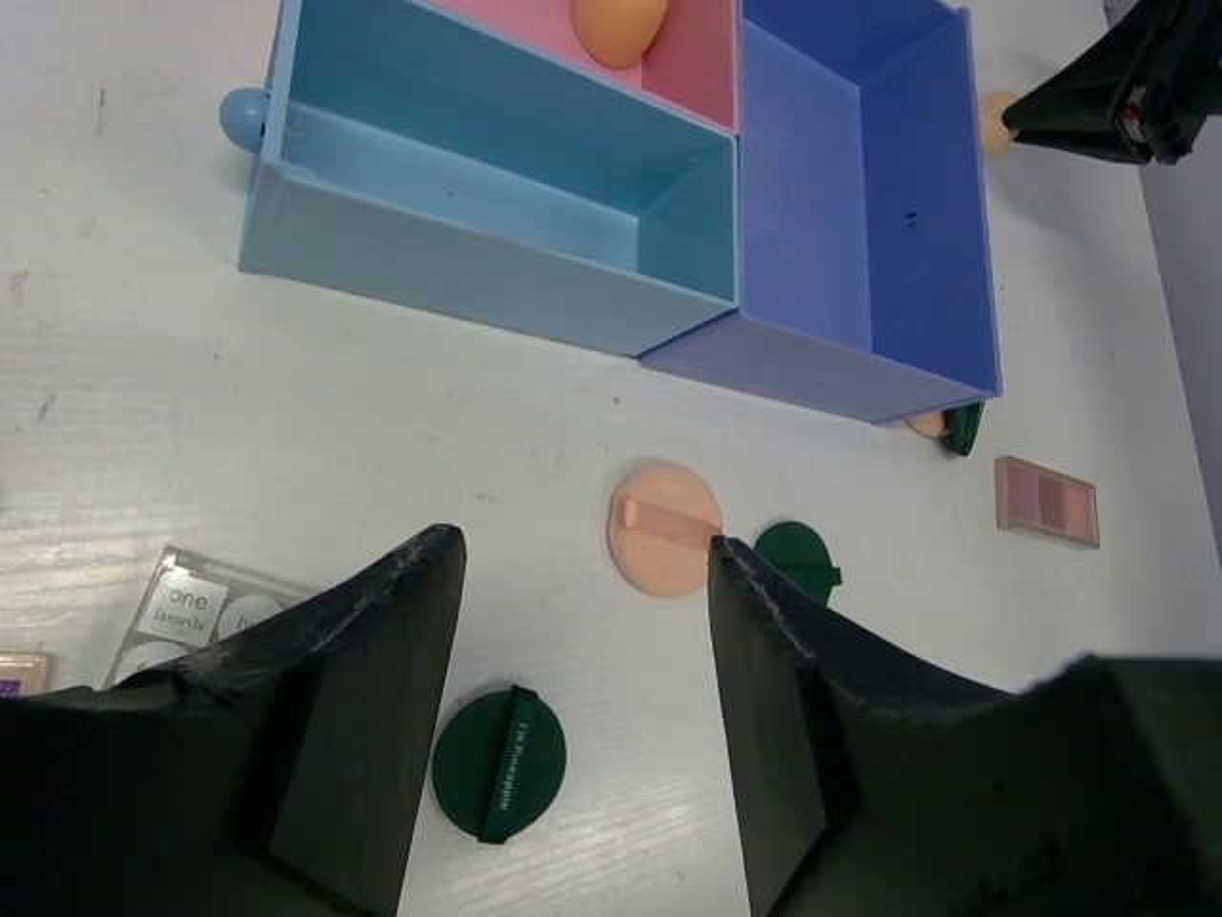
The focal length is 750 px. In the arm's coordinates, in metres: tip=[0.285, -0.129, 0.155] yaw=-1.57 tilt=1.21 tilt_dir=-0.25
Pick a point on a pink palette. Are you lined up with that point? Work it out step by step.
Pink palette: pixel (1041, 501)
Spot straight below the gripper: (377, 595)
Offset right in the image ~ 0.423 m
Offset up in the image ~ 0.080 m
Image right, in the arm's axes = (cos(yaw), sin(yaw)) = (cos(-1.57), sin(-1.57)) = (0.001, -1.000)
Image up, in the arm's axes = (-sin(yaw), cos(yaw)) = (1.000, 0.001)
Move = offset right * image right + offset up * image up = 0.423 * (0.001, -1.000) + 0.080 * (1.000, 0.001) = (0.080, -0.423) m
New position = tip + move = (0.285, -0.129) + (0.080, -0.423) = (0.365, -0.552) m
Length of the move = sqrt(0.080**2 + (-0.423)**2) = 0.430 m
Lined up (within 0.02 m)? 0.430 >= 0.02, so no
